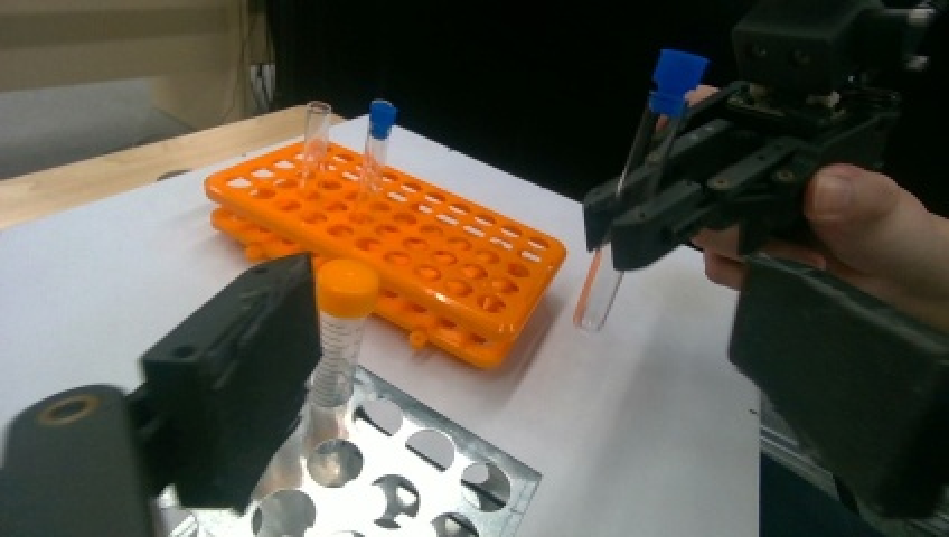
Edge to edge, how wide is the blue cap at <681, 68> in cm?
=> 1.4 centimetres.
